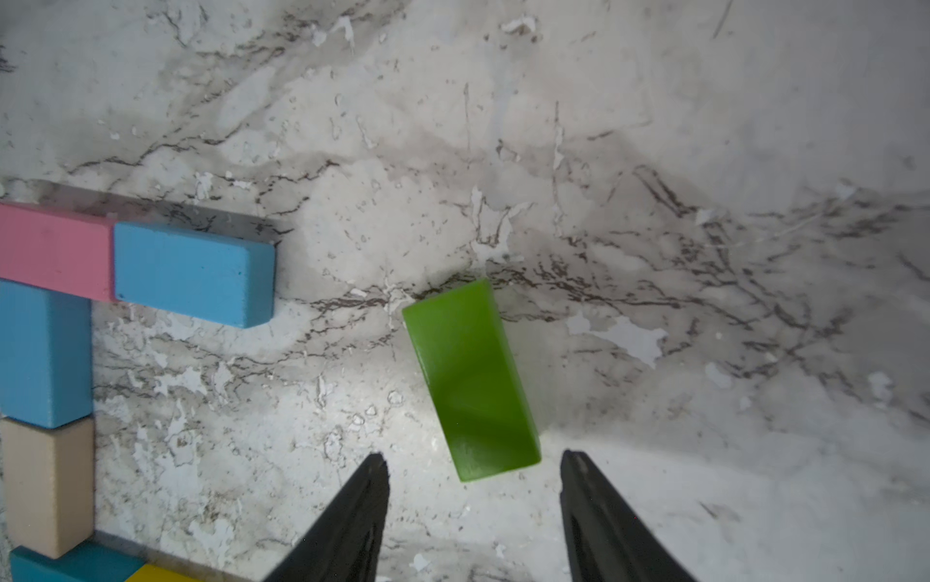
- Compute the distance from the fingertips to the teal wooden block near column 92, row 562. Round it.
- about 20 centimetres
- Compute the distance from the fingertips to the green block near column 453, row 324. Round it.
- about 4 centimetres
